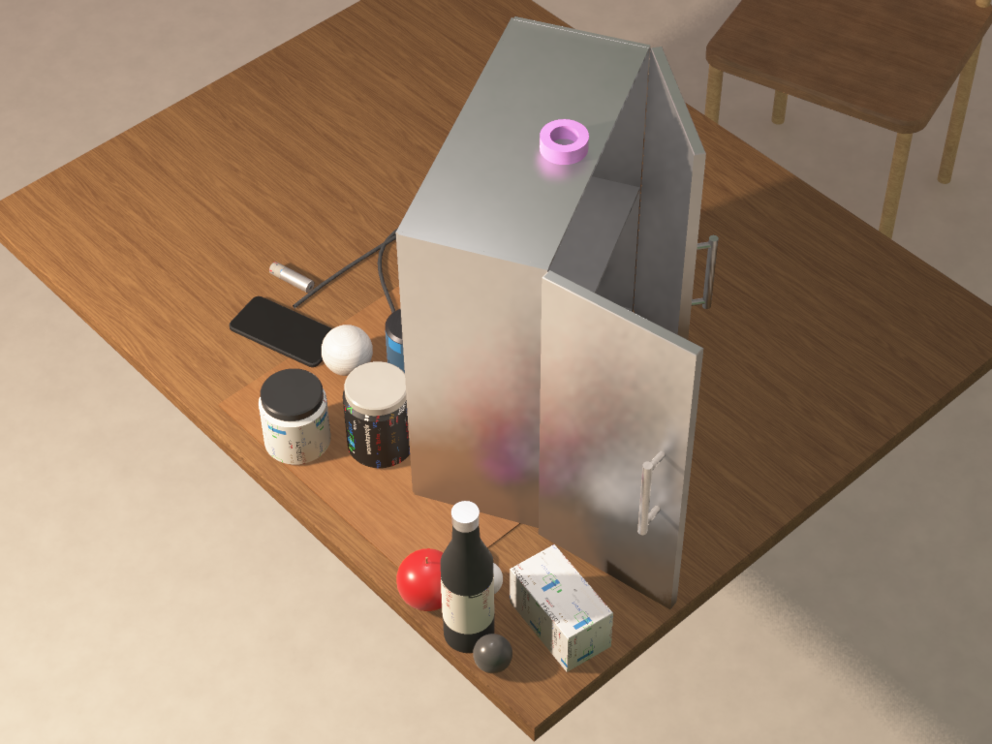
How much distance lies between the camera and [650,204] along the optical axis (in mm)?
2441

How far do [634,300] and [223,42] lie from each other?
205.2cm

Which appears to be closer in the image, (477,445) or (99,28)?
(477,445)

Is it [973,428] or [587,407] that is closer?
[587,407]

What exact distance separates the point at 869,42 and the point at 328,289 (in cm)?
146.9

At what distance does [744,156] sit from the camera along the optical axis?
285.2cm

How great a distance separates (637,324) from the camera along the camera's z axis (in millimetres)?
2016

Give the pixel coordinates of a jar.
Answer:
(377, 415)

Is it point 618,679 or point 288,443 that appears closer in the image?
point 288,443

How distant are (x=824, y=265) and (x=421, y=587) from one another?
79.1 cm

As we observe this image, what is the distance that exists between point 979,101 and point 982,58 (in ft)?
0.482

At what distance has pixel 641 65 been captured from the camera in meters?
2.292

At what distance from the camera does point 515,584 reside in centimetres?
229.1

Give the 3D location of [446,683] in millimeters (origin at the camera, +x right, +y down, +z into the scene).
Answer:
(-84, 524, 3310)

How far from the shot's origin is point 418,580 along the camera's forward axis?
2.280 m

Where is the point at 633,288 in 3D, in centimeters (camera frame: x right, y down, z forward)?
(18.2, -11.1, 261.2)

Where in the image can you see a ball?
[346, 349]

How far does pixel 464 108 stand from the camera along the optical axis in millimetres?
2240

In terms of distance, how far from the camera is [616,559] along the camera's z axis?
7.624 feet
